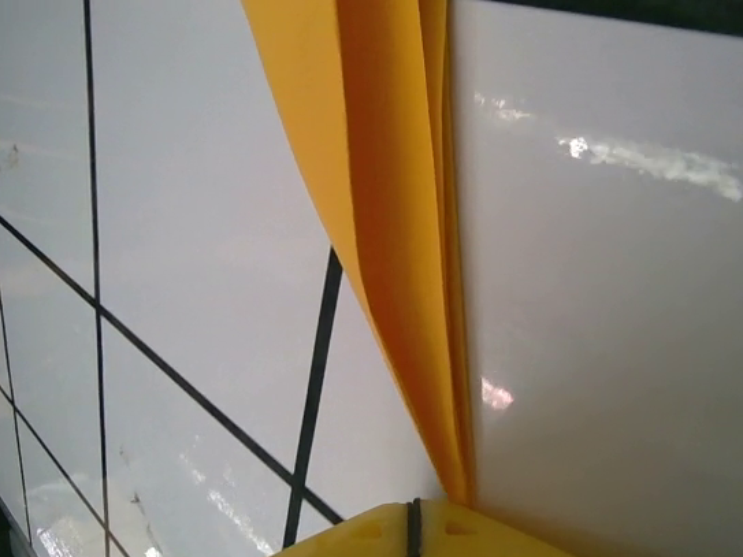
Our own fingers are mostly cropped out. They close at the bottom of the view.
From the wrist cam's point of view, where is the paper plane located at (390, 205) relative to the gripper's aim, horizontally and vertically, in cm? left 0.4cm, up 5.4cm
Tool tip moves 2.9cm along its heading. Still short of the paper plane located at (390, 205) afterwards? (Y/N) N
